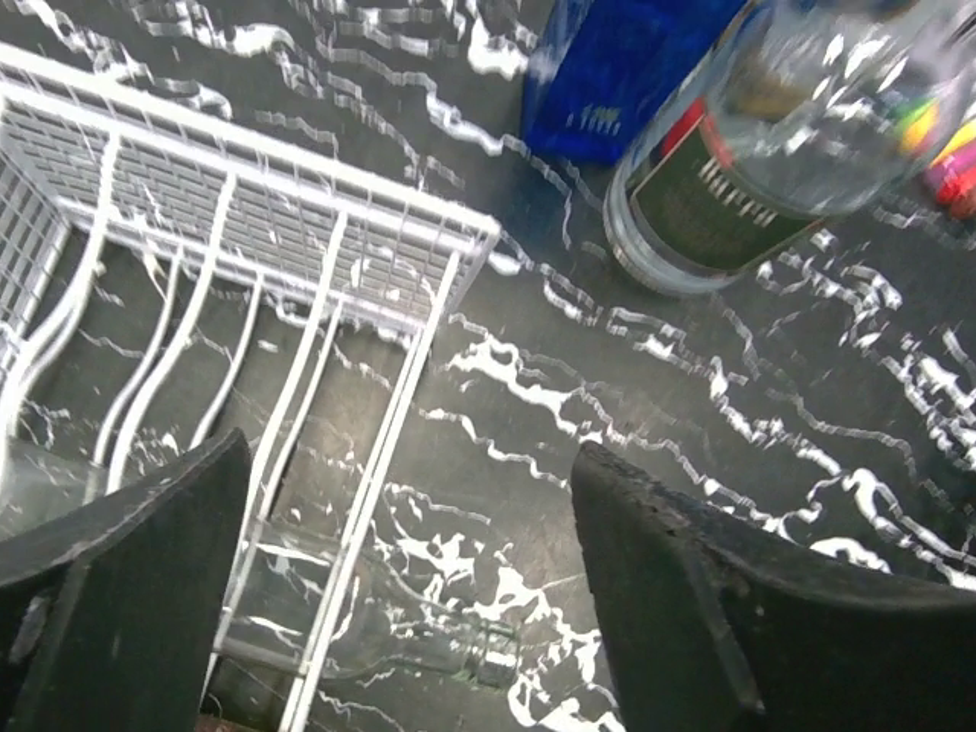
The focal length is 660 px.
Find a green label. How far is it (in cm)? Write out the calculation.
Location: (711, 221)
Edge pixels: (661, 160), (766, 255)
Apparent span = √((766 − 661)² + (255 − 160)²) = 142 px
Actual span ≈ 6.6 cm
Distance from the camera = focal length × actual span ÷ apparent span = 660 × 6.6 ÷ 142 = 30.7 cm
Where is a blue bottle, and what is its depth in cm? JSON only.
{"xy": [622, 49], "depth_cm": 29.4}
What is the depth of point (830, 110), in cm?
23.5
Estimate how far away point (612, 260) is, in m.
0.374
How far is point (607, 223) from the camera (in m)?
0.369
